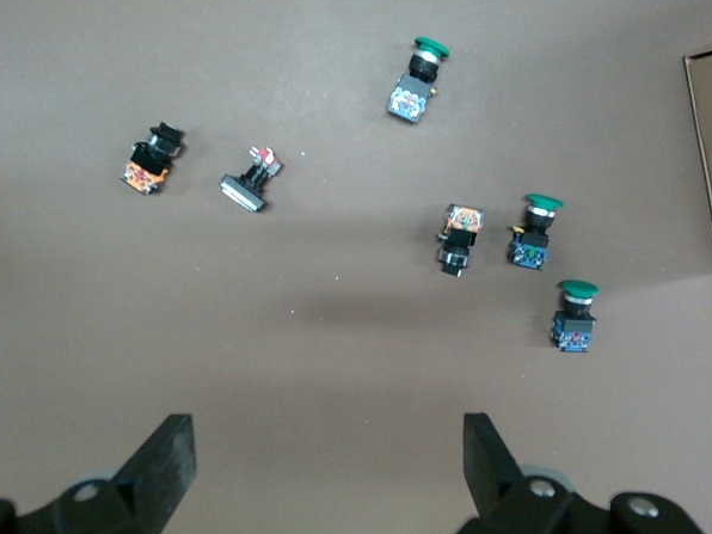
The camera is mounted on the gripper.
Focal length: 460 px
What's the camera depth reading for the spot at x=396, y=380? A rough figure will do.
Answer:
57 cm.
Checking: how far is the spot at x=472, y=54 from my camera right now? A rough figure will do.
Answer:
48 cm.
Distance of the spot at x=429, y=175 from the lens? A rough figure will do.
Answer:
51 cm.
